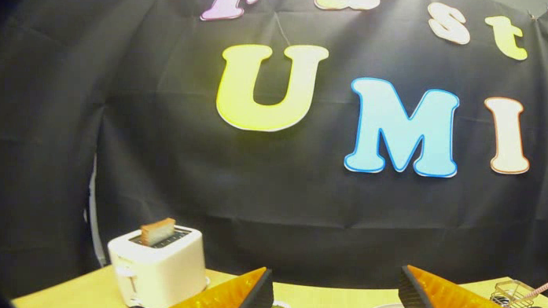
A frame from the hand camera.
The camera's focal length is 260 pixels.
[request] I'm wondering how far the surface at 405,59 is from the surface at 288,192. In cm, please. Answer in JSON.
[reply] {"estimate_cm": 56.8}
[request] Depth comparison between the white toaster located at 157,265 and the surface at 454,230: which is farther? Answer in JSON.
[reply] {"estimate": "surface at 454,230"}
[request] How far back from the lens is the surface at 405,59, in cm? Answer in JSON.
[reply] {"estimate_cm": 66.3}
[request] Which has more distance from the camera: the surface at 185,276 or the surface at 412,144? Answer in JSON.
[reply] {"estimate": "surface at 412,144"}
